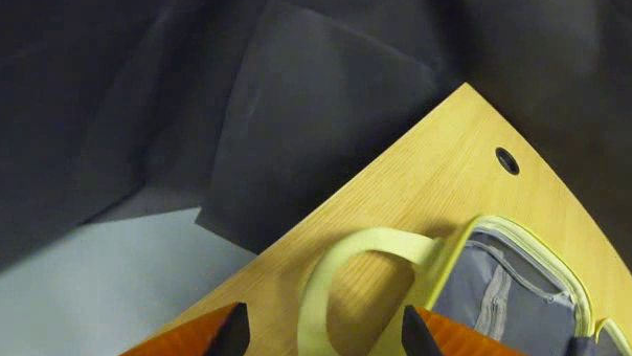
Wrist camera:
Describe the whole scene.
A light wood surface with a small dark hole near its corner runs diagonally across the view, with dark cloth-like material behind it. A grey and yellow-green zippered bag with a curved strap rests on the surface. Two orange and black gripper fingers reach in from the bottom edge.
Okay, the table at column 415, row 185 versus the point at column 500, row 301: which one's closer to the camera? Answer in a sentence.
It's the point at column 500, row 301.
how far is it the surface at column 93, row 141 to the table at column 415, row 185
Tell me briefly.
About 59.1 cm.
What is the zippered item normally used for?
It is normally used for holding and carrying things.
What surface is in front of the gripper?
A light wooden tabletop
